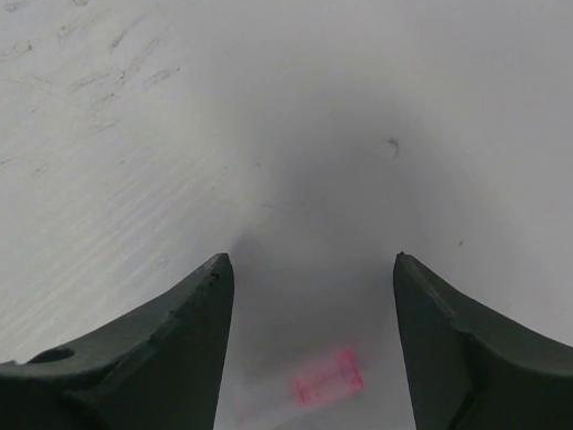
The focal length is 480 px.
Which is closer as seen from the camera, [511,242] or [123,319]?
[123,319]

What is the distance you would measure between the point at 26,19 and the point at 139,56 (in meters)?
0.041

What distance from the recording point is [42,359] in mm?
75

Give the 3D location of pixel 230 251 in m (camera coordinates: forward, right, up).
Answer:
(0.156, -0.018, -0.012)

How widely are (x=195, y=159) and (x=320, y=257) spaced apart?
52 mm

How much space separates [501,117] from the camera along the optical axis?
6.13 inches

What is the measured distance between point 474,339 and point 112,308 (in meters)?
0.117

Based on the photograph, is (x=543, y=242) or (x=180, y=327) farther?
(x=543, y=242)

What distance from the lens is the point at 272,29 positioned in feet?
0.533

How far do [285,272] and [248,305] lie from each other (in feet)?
0.051

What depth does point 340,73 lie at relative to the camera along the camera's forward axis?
16.0 centimetres

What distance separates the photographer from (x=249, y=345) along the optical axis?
0.501 feet

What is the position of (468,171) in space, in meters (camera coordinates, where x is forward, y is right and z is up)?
(0.155, 0.060, 0.014)

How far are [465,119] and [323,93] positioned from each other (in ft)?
0.159

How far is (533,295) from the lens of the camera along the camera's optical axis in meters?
0.150

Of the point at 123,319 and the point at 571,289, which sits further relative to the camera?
the point at 571,289

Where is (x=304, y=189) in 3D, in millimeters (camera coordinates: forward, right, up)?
(157, 6, 8)

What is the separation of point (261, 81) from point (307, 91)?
0.016 m

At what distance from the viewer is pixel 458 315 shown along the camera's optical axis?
0.090 meters

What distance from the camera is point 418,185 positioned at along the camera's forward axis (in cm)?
15.5

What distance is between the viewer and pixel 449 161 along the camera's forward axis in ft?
0.509
